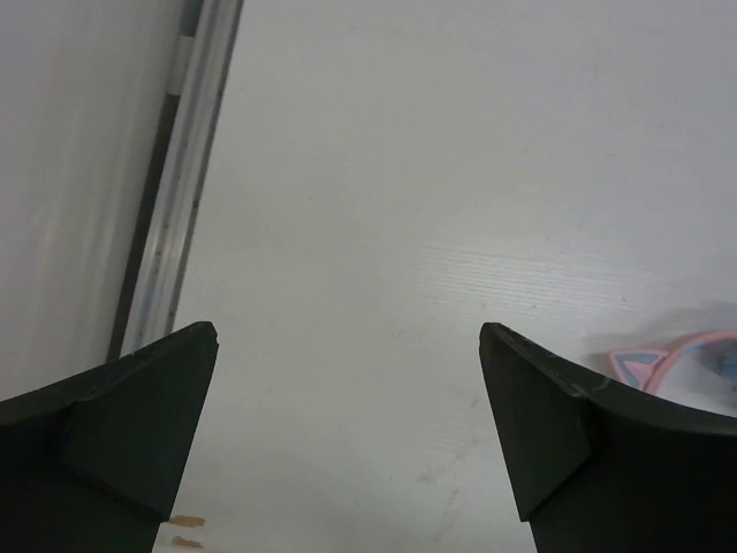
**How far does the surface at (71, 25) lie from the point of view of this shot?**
0.337 m

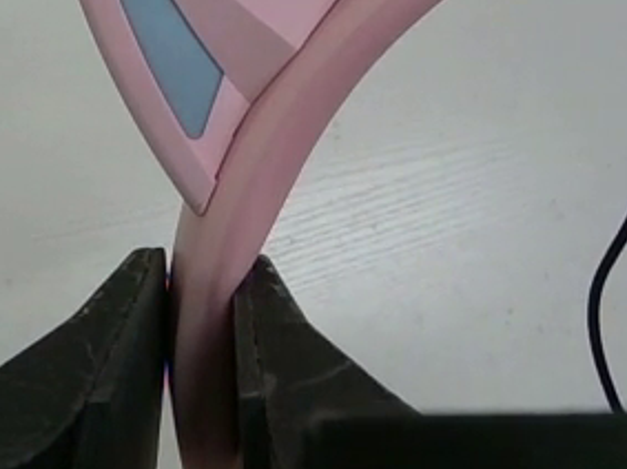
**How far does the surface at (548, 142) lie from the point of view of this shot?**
0.505 m

